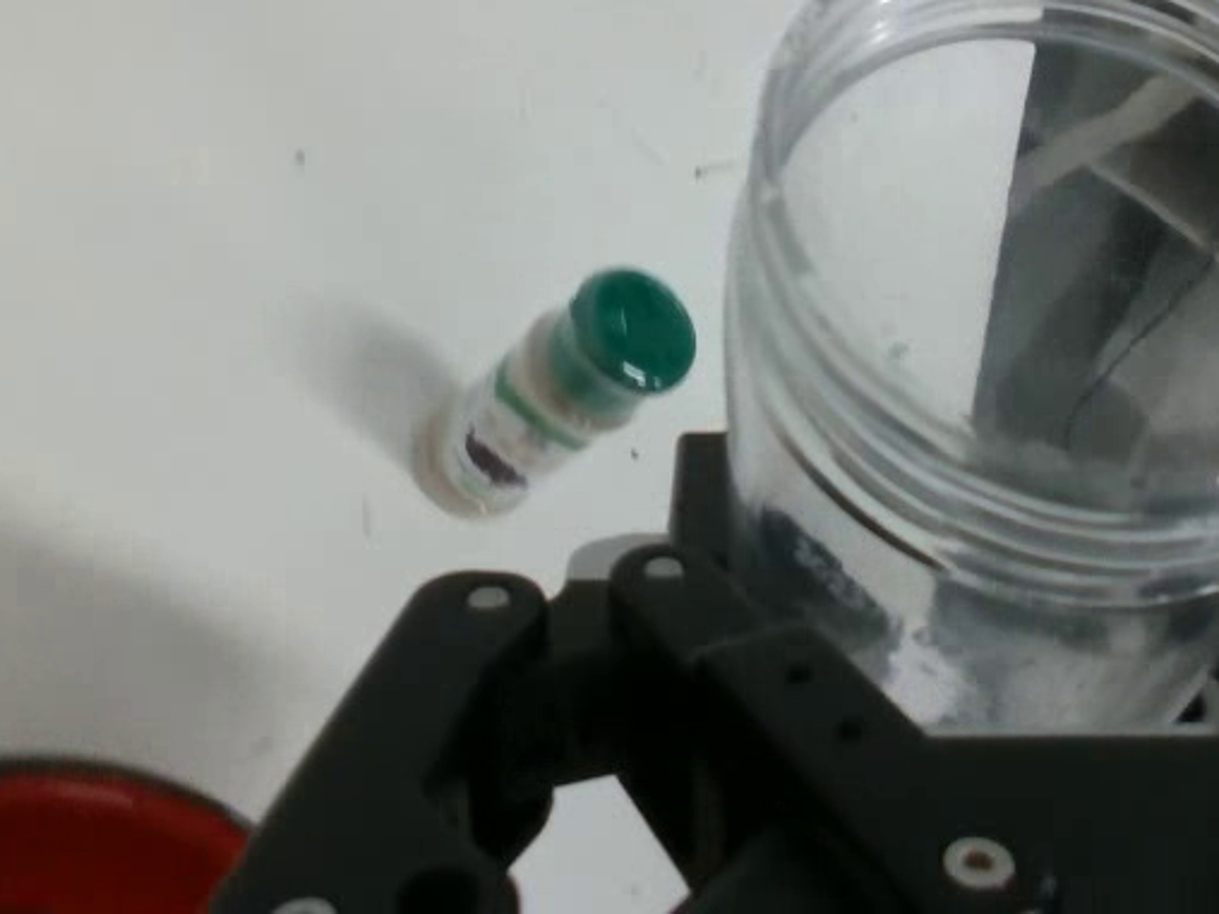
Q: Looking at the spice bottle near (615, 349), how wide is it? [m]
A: 0.03 m
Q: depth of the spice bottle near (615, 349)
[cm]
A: Roughly 38 cm from the viewpoint.
